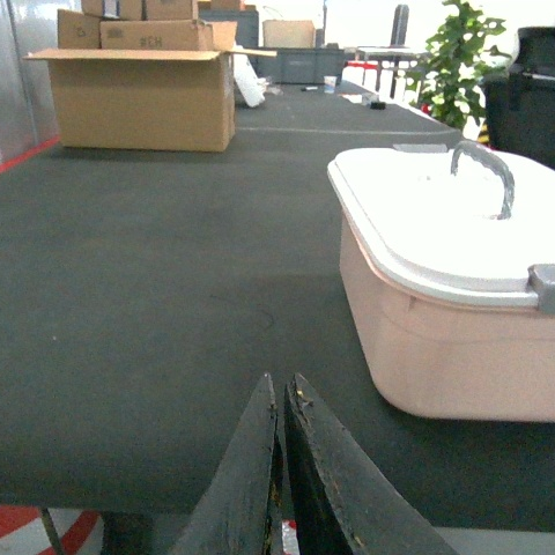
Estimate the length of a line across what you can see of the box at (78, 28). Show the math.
Actual size ~ 10.6 cm
Edges: (58, 28), (98, 28)
Apparent size = 98 - 58 = 40 px
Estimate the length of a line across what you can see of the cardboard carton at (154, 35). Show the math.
Actual size ~ 28.0 cm
Edges: (101, 35), (212, 35)
Apparent size = 212 - 101 = 111 px
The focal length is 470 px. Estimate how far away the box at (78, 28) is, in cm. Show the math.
Depth = focal length * actual size / apparent size = 470 * 10.6 / 40 = 124.5 cm
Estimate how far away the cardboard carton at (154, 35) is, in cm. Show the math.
Depth = focal length * actual size / apparent size = 470 * 28.0 / 111 = 118.6 cm
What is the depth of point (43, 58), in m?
1.077
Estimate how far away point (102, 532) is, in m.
1.007
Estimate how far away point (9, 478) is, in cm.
38.4
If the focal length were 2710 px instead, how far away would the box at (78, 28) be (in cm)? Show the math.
Depth = focal length * actual size / apparent size = 2710 * 10.6 / 40 = 718.1 cm
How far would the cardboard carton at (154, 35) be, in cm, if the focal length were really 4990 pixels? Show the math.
Depth = focal length * actual size / apparent size = 4990 * 28.0 / 111 = 1258.7 cm
